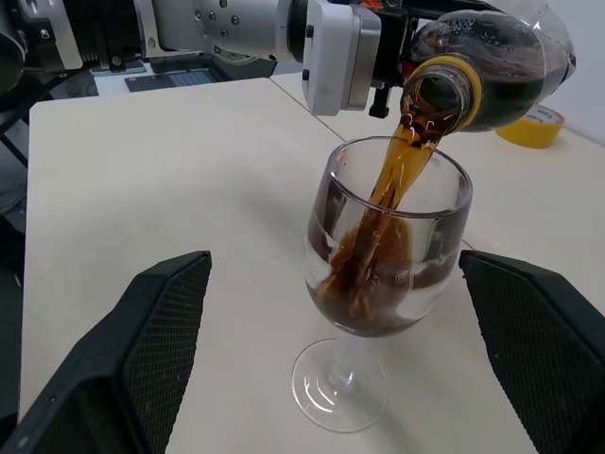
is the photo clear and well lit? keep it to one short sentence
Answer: it's fairly bright and the glass is clear enough to see well.
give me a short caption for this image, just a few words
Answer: robot pouring a dark drink
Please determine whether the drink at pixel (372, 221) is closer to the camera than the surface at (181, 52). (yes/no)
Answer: yes
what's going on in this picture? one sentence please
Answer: a robot arm tips a bottle to pour a dark brown liquid into a stemmed glass on a white table, with two black gripper fingers in the foreground.
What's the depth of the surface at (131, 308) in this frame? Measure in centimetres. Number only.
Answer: 6.7
